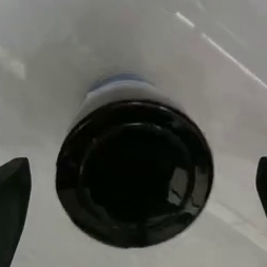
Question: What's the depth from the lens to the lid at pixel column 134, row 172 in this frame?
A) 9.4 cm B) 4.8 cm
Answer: A

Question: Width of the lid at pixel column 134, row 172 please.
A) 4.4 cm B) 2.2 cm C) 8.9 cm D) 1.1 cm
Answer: A

